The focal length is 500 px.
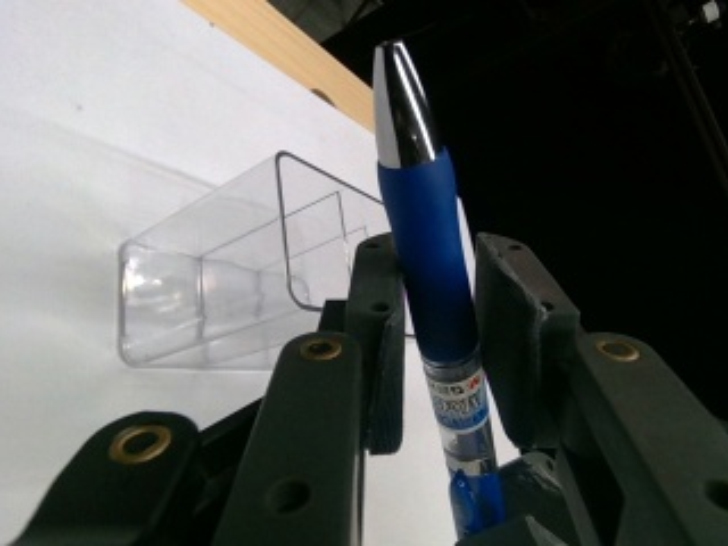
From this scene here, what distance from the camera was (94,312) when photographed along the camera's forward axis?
0.221 metres

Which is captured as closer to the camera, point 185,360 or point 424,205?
point 424,205

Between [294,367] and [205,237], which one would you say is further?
[205,237]

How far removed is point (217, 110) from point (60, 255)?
14.5 centimetres

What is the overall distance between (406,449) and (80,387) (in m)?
0.242

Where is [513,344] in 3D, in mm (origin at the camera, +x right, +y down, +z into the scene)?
(25, 12, 81)

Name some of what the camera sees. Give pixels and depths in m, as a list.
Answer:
- pen (428,249): 0.085 m
- organizer (230,274): 0.193 m

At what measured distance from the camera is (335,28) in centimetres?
187.0

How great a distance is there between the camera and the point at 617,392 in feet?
0.188

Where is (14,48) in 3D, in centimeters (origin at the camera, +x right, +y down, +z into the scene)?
(-15.2, -9.8, 22.8)

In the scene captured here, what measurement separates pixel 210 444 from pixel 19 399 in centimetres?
16.4

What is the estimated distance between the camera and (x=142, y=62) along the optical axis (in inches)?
11.11

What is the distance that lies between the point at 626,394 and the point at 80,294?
8.70 inches

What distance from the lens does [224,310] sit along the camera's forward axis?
7.64 inches

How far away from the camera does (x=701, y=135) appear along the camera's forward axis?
0.979 metres

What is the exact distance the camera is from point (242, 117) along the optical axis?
33.6cm

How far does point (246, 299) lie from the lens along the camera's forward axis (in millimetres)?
185

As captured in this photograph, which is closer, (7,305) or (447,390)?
(447,390)
